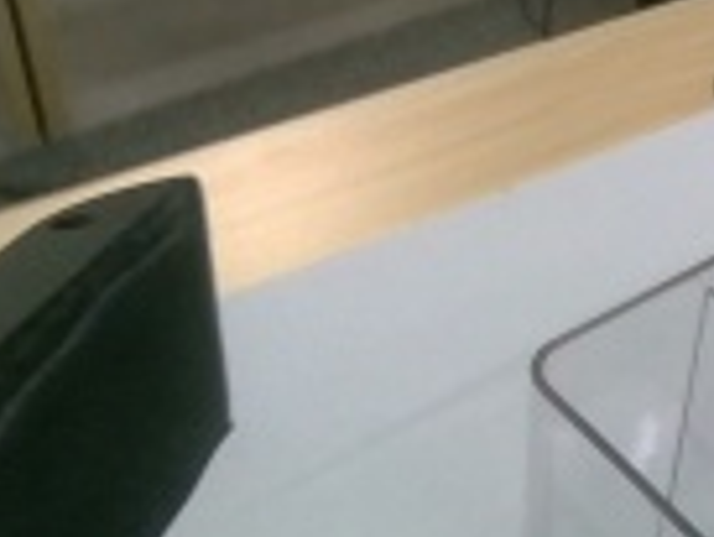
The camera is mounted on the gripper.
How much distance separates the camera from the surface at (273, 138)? about 444 millimetres
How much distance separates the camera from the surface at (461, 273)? about 348 millimetres
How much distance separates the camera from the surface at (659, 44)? about 485 millimetres
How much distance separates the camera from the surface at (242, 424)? about 310 millimetres
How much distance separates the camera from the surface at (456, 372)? about 318 millimetres
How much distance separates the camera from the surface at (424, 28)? about 1806 millimetres
